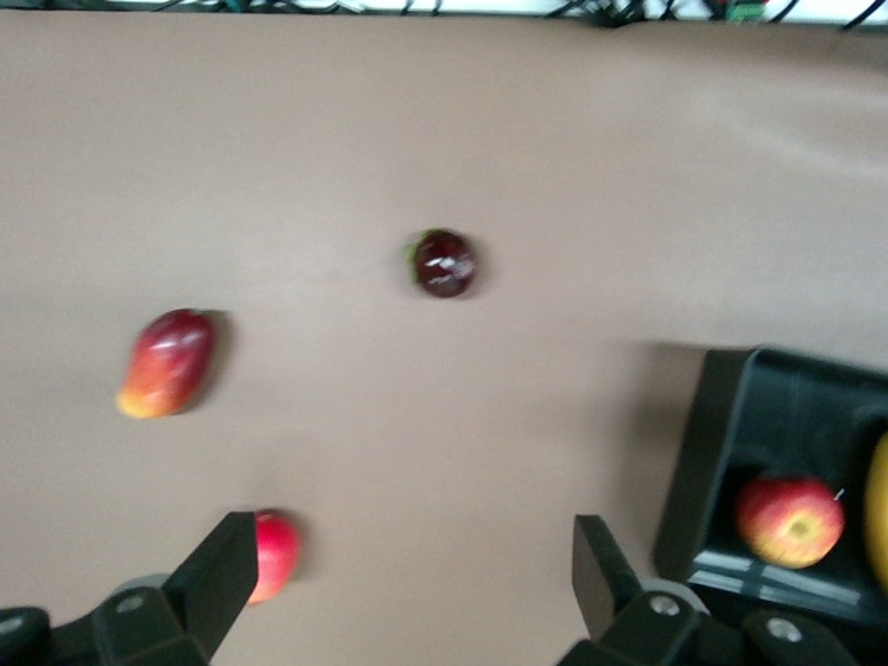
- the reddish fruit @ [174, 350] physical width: 66 mm.
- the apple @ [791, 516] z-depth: 437 mm.
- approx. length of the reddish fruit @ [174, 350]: 110 mm.
